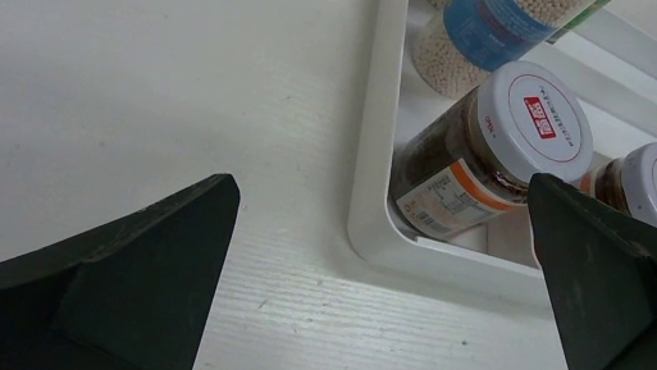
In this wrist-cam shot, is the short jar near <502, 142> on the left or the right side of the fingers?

right

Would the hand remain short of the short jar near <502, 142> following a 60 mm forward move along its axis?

no

